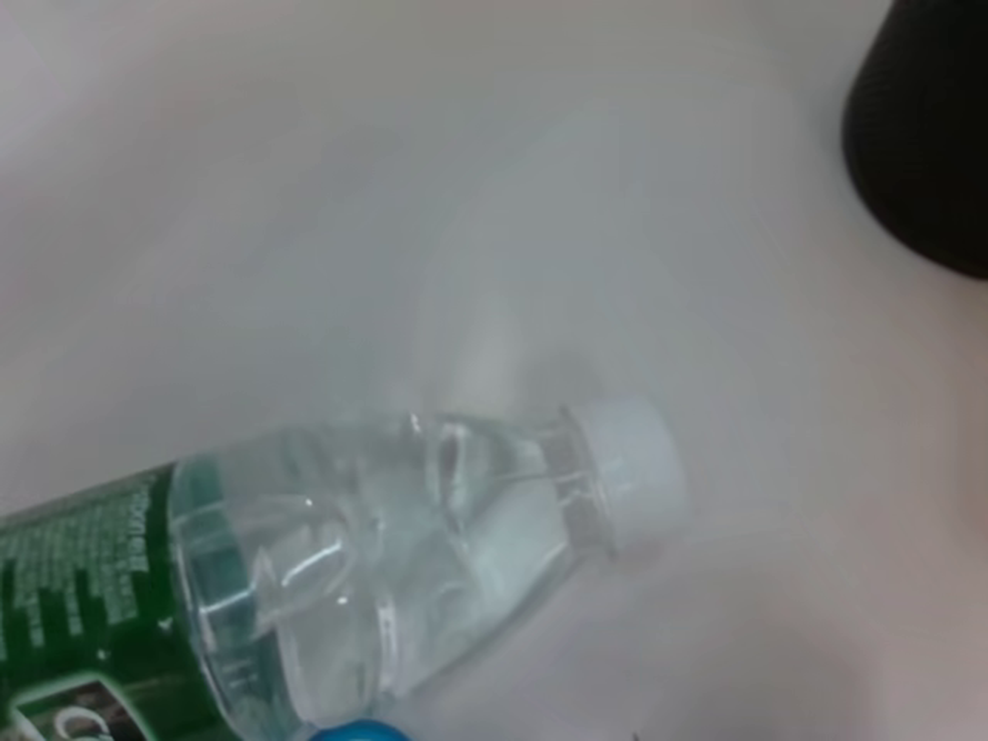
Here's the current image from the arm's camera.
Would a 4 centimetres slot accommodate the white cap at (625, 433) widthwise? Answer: yes
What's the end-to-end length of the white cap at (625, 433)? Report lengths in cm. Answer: That's around 3.5 centimetres.
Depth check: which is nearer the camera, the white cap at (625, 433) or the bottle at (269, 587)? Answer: I'd say the bottle.
